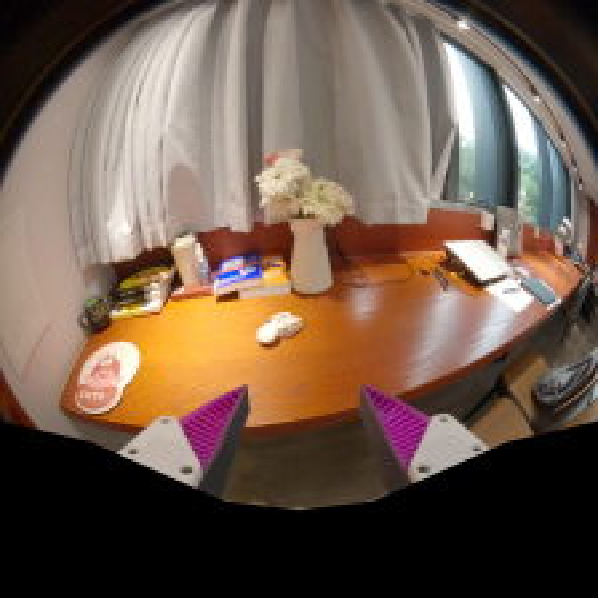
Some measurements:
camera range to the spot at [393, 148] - 58.2 cm.
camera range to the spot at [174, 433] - 8.3 cm.
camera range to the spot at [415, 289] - 66.8 cm.
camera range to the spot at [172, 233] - 59.5 cm.
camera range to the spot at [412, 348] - 46.4 cm.
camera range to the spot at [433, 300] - 61.2 cm.
